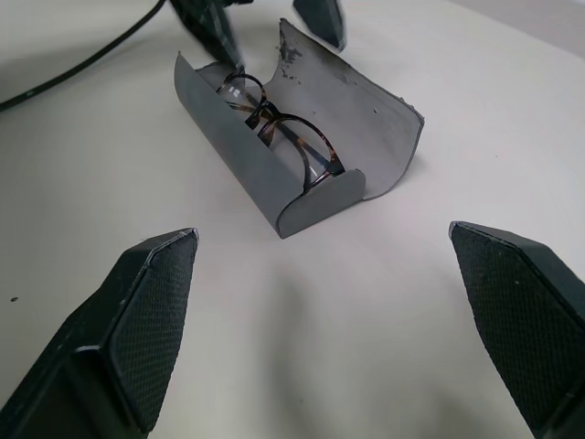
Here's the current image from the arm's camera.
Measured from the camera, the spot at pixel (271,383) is 15 centimetres away.
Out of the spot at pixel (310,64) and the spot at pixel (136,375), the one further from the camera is the spot at pixel (310,64).
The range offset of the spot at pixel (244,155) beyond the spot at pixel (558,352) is 15 centimetres.
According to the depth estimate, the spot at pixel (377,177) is 23 centimetres from the camera.
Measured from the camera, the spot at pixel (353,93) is 23 centimetres away.
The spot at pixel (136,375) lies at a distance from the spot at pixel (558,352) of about 7 centimetres.
